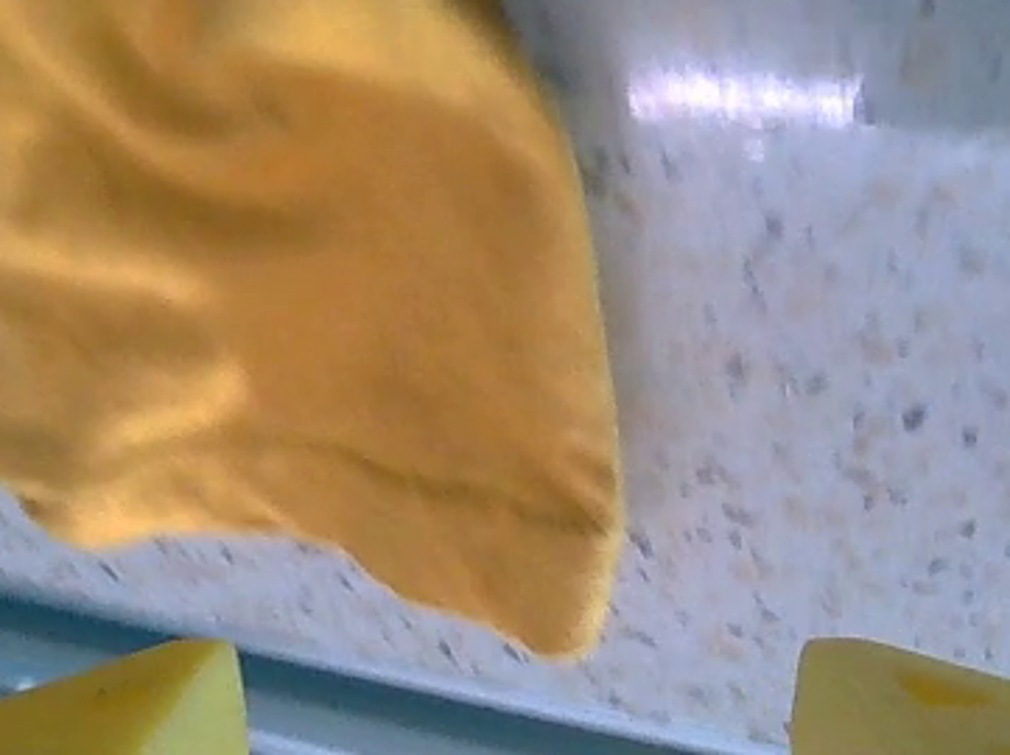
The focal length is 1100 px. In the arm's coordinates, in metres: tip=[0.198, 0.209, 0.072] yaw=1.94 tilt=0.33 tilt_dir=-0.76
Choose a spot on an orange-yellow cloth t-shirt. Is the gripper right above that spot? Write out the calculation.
Orange-yellow cloth t-shirt: at (82, 141)
Spot straight below the gripper: (655, 289)
Error right in the image ≈ -0.079 m
Error up in the image ≈ 0.014 m
Image right, in the arm's axes = (cos(yaw), sin(yaw)) = (cos(1.94), sin(1.94)) = (-0.361, 0.933)
Image up, in the arm's axes = (-sin(yaw), cos(yaw)) = (-0.933, -0.361)
Move = error right × image right + error up × image up = -0.079 × (-0.361, 0.933) + 0.014 × (-0.933, -0.361) = (0.015, -0.079) m
New position = tip + move = (0.198, 0.209) + (0.015, -0.079) = (0.213, 0.130) m
Length of the move = √(0.015² + (-0.079)²) = 0.080 m
Lined up (within 0.02 m)? 0.080 ≥ 0.02, so no
